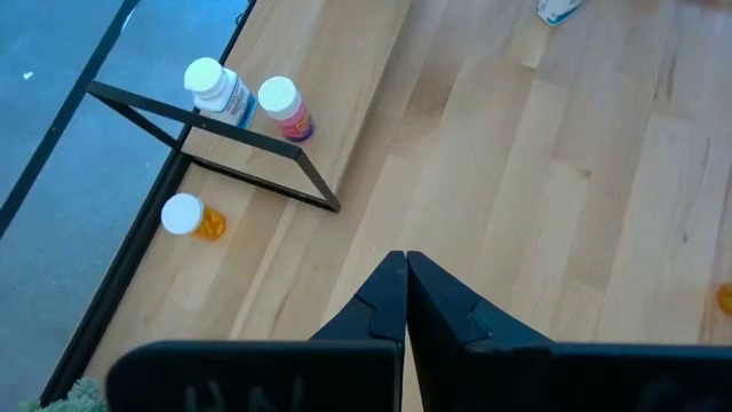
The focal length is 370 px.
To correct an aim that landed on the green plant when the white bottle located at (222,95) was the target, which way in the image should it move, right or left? right
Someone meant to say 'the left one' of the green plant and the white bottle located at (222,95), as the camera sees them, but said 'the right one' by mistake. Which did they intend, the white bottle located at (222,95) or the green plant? the green plant
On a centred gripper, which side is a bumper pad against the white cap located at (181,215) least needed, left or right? right
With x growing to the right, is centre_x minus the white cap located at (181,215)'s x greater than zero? yes
